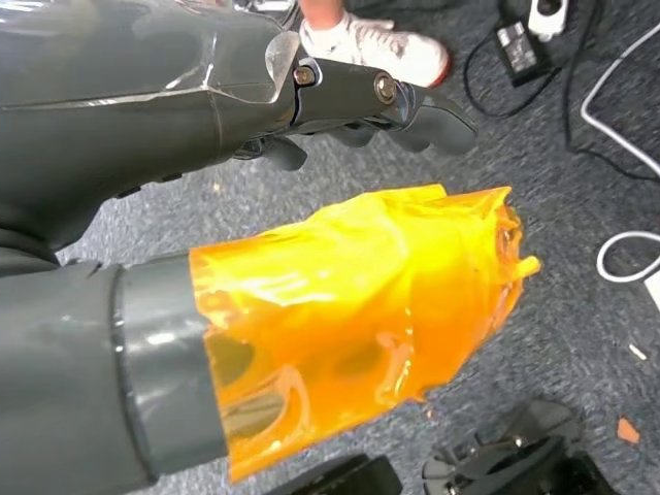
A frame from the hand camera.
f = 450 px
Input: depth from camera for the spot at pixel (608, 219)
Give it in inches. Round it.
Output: About 24 inches from the camera.
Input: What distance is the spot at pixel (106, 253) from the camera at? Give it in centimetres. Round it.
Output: The spot at pixel (106, 253) sits about 107 centimetres away.
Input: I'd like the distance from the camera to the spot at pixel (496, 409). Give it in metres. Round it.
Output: About 0.64 metres.
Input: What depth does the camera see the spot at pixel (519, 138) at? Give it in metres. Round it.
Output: It's roughly 0.71 metres from the lens.
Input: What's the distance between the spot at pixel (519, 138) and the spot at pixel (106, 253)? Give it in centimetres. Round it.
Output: Straight line: 92 centimetres.
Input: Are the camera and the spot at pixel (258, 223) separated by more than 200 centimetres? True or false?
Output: false
